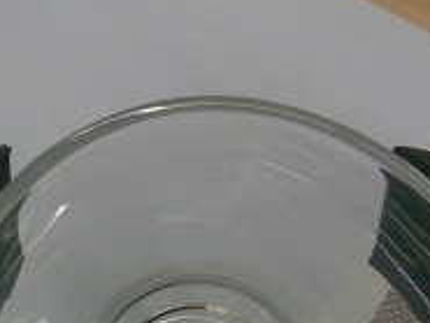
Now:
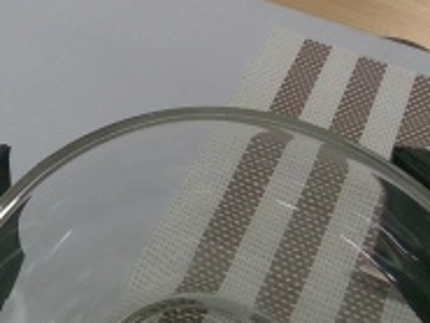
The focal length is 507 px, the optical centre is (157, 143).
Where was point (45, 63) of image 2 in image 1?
[248, 69]
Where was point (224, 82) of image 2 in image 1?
[422, 123]
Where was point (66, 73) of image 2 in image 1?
[268, 82]
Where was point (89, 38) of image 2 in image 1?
[290, 52]
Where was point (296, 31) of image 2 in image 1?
out of view
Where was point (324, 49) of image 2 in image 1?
out of view
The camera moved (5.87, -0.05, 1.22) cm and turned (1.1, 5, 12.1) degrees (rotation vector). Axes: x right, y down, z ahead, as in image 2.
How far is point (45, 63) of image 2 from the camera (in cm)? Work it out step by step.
Match in image 1: (248, 69)
Lens distortion: small
With the camera's turn undone = (248, 69) rotated by (-1.1, -5, -12.1) degrees = (187, 67)
Disparity in x = 187 - 45 = 142 px
Pixels from centre = 187 - 157 = 30 px
Depth = (focal length × move right - pixels from centre × move ahead) / disparity = (507 × 5.87 - 30 × 1.22) / 142 = (2976.09 - 36.6) / 142 = 2939.49 / 142 = 20.7 cm
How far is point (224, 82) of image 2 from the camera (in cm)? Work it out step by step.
Match in image 1: (422, 123)
Lens distortion: small
With the camera's turn undone = (422, 123) rotated by (-1.1, -5, -12.1) degrees = (359, 85)
Disparity in x = 359 - 224 = 135 px
Pixels from centre = 359 - 157 = 202 px
Depth = (focal length × move right - pixels from centre × move ahead) / disparity = (507 × 5.87 - 202 × 1.22) / 135 = (2976.09 - 246.44) / 135 = 2729.65 / 135 = 20.2 cm
